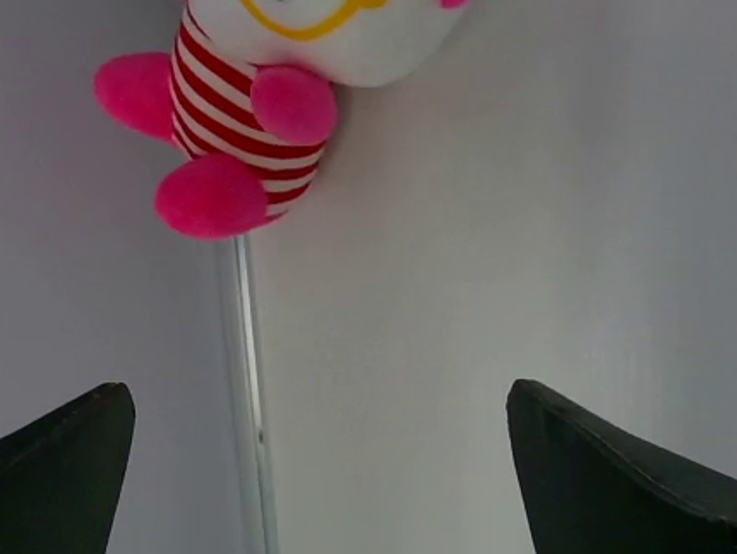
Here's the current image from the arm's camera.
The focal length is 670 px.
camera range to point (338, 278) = 32.6 cm.
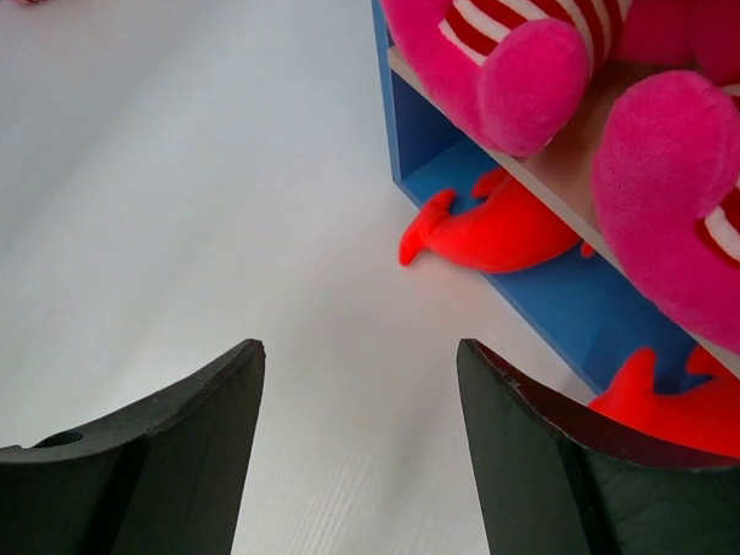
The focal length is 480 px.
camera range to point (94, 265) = 40.3 cm.
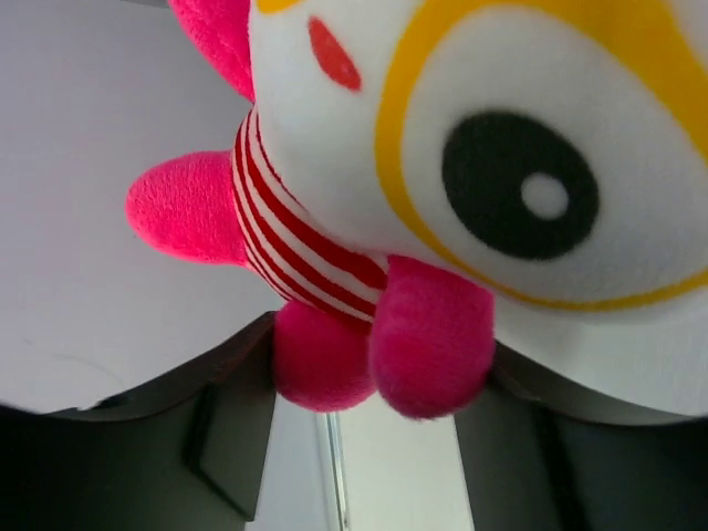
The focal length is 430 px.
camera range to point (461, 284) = 8.5 cm.
